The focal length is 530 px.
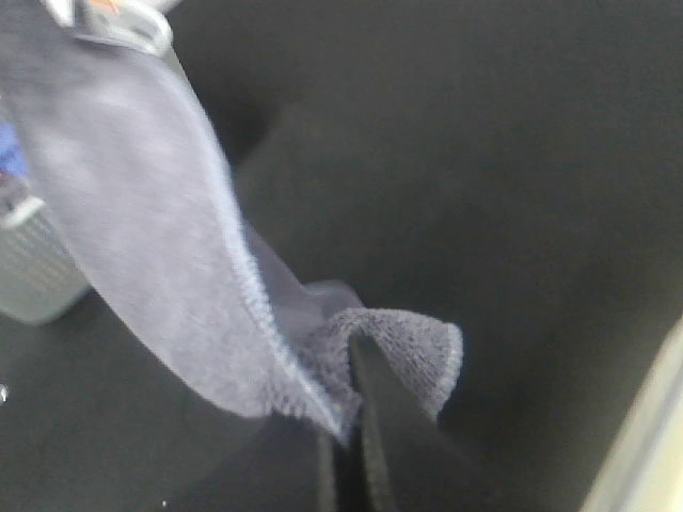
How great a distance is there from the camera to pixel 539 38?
0.712 meters

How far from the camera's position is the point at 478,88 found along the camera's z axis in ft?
2.267

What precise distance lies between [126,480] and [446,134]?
519 millimetres

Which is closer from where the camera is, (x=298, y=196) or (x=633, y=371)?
(x=633, y=371)

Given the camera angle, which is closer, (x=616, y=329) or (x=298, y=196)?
(x=616, y=329)

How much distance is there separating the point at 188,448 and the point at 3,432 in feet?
0.706

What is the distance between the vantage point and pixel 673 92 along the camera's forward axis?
0.633 metres

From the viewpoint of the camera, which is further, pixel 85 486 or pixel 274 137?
pixel 274 137

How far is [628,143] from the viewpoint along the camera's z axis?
2.004 feet

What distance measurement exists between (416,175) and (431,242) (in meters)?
0.094

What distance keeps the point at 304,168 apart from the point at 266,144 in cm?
7.1

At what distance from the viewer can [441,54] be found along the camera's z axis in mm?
731

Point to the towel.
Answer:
(140,214)

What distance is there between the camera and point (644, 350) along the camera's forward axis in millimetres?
501

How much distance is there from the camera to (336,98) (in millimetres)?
729

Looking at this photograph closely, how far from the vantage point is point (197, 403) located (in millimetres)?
554

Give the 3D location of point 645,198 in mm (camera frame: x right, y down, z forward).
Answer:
(322, -41, 573)

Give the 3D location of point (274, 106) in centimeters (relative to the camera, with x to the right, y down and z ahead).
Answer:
(-9.3, -18.3, 74.3)
